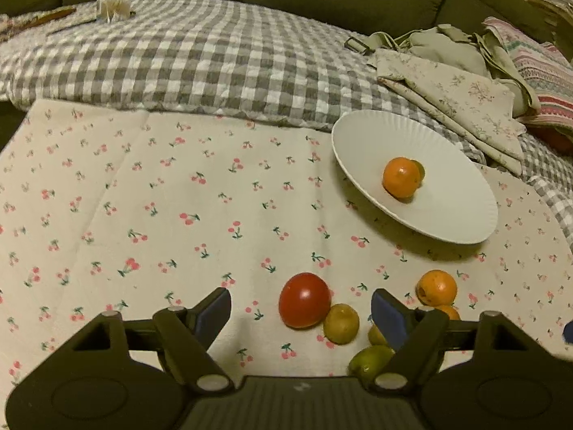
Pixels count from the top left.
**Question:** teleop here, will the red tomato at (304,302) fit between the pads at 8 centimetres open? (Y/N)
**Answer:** Y

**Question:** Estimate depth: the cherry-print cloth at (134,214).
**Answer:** 22.9 centimetres

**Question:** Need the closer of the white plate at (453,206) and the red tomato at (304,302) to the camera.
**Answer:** The red tomato

